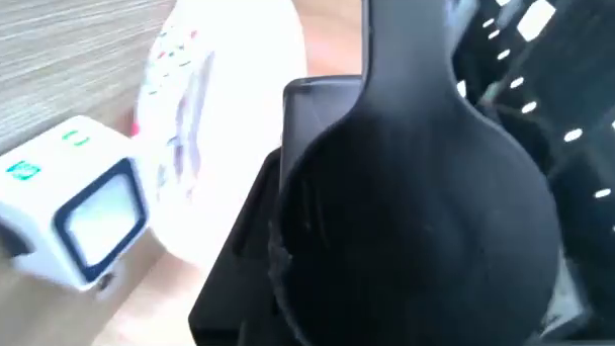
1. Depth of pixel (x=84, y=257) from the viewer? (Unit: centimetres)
27.3 centimetres.
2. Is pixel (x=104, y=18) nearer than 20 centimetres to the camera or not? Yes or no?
No.
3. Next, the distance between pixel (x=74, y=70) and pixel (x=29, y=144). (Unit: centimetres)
6.7 centimetres.
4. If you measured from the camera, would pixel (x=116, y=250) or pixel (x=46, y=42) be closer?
Pixel (x=46, y=42).
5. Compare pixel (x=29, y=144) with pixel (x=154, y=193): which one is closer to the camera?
Pixel (x=29, y=144).
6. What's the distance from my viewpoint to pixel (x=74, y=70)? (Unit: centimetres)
26.8 centimetres.
